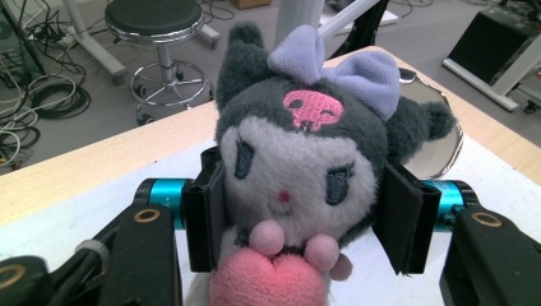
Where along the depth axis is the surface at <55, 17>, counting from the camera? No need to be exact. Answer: 148 cm
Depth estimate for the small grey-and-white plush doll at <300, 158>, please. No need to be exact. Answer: 7 cm
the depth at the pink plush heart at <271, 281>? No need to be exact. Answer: 7 cm
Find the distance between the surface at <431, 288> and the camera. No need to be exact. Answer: 26 cm
